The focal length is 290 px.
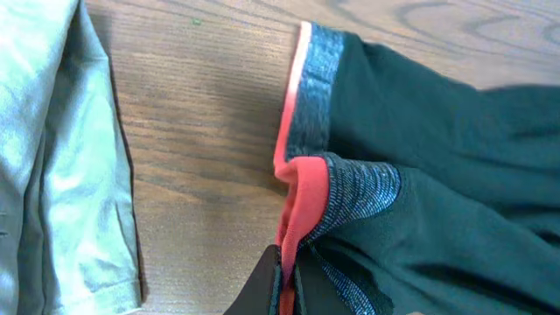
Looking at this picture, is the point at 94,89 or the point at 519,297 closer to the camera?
the point at 94,89

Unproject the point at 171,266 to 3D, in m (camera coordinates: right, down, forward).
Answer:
(-0.085, 0.083, 0.216)

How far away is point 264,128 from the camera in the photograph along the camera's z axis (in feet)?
0.89

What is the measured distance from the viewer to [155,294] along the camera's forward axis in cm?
20.8

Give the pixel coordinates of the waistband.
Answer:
(354, 189)

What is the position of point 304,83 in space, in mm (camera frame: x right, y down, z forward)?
(22, -75, 286)

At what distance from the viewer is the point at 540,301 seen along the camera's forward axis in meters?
0.26

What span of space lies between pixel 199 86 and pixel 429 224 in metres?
0.25

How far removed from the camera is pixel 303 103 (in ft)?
0.92

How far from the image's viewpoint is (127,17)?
28.2 cm

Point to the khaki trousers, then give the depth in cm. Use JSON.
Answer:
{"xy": [53, 166], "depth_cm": 20.7}

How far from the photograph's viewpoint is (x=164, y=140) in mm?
247

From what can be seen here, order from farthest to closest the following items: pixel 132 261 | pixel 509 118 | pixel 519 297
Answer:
pixel 509 118, pixel 519 297, pixel 132 261

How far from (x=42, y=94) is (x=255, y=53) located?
0.608ft

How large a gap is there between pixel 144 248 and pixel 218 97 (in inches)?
5.73

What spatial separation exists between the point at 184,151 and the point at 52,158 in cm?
9.4

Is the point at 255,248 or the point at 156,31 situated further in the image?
the point at 156,31

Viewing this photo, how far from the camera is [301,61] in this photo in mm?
294

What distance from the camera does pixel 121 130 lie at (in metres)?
0.24
